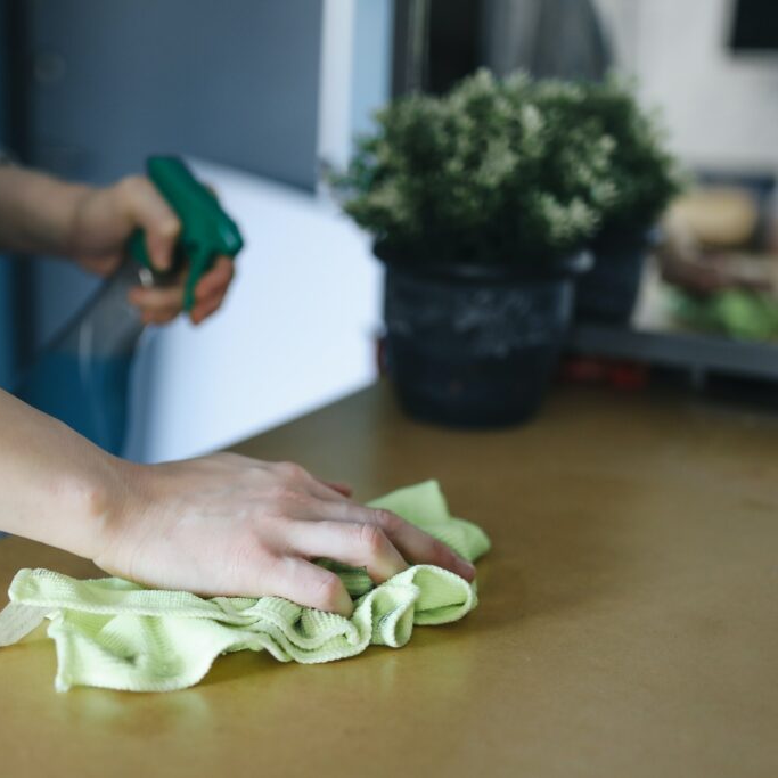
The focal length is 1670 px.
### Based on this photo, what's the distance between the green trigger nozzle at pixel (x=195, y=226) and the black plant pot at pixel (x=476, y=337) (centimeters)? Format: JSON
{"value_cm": 20.0}

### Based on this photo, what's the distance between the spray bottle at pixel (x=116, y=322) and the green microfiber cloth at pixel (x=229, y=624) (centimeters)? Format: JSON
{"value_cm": 43.4}

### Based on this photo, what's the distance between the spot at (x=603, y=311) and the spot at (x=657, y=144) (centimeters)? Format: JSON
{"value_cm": 12.9}

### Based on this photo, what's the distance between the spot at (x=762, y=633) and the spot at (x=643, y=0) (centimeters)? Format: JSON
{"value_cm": 73.8}

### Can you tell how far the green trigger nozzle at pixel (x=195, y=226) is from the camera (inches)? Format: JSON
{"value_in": 43.0}

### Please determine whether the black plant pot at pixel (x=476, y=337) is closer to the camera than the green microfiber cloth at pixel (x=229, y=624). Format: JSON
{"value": false}

